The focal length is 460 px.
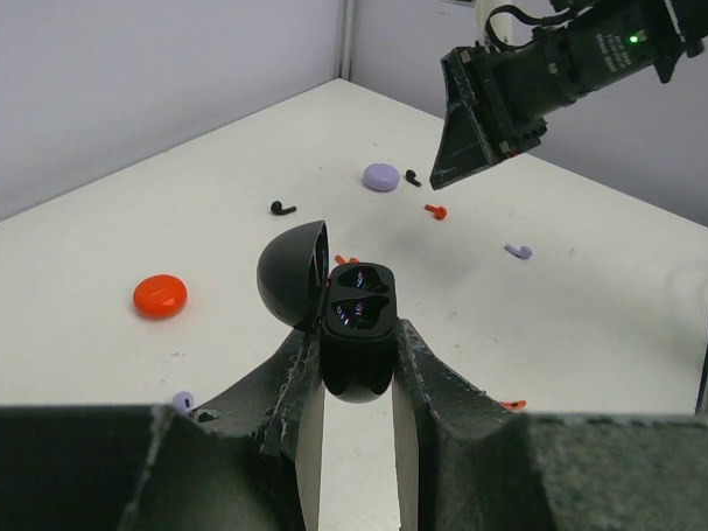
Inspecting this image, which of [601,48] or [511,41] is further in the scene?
[511,41]

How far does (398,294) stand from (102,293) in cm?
30.2

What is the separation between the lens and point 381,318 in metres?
0.126

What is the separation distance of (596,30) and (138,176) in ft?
1.766

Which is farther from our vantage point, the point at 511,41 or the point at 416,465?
the point at 511,41

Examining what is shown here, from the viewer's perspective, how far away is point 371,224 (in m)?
0.576

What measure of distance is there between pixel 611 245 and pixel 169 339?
0.547m

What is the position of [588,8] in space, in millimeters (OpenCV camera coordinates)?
(168, -184, 325)

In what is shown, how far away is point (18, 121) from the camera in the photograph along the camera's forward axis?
1.660 feet

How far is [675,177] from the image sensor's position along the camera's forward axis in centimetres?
67.6

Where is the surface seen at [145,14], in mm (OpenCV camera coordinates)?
(-256, -308, 565)

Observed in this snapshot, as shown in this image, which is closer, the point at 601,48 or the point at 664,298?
the point at 601,48

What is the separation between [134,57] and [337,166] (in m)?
0.292

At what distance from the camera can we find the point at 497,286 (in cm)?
51.6

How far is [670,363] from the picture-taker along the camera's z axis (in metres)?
0.460

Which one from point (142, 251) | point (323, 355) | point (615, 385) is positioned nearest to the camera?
point (323, 355)

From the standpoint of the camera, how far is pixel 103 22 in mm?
530

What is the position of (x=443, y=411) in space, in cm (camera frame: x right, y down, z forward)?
(1.5, 2.4, 7.5)

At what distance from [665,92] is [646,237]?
0.208 m

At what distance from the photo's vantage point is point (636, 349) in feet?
1.537

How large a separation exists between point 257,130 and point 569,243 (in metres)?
0.489

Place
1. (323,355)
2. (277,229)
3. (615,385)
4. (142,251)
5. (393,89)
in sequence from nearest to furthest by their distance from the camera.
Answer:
1. (323,355)
2. (615,385)
3. (142,251)
4. (277,229)
5. (393,89)

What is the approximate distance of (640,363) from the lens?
45.6 cm
